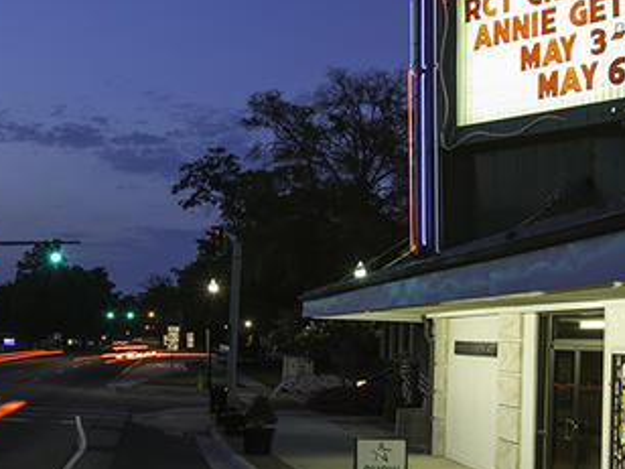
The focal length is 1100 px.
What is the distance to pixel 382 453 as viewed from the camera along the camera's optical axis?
45.6 feet

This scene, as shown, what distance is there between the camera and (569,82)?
595 inches

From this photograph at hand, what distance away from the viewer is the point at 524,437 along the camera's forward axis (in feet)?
57.7

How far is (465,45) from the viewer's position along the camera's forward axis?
56.5 feet

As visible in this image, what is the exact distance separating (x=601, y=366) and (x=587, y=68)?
4.06 meters

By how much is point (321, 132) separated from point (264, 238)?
6.07 m

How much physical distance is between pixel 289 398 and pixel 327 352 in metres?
3.87

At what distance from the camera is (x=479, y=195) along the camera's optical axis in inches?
741

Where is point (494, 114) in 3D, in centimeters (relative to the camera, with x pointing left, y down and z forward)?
(-275, -181, 1664)

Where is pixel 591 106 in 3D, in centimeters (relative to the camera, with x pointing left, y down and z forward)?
(-373, -171, 1465)

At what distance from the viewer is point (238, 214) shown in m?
61.4

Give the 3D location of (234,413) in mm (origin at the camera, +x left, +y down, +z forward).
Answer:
(1984, 4537, 28382)

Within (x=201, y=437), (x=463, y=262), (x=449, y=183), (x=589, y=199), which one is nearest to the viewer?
(x=463, y=262)

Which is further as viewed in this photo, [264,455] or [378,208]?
[378,208]

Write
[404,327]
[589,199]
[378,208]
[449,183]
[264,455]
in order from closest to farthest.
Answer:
1. [589,199]
2. [449,183]
3. [264,455]
4. [404,327]
5. [378,208]

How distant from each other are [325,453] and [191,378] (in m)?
40.5

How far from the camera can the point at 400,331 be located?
42526 millimetres

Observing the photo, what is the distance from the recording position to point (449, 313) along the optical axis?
74.0 feet

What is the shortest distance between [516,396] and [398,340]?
26386 mm

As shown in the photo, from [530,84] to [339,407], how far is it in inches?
989

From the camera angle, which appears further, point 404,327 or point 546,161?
point 404,327

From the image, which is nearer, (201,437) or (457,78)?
(457,78)

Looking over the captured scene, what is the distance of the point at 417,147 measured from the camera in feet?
62.2
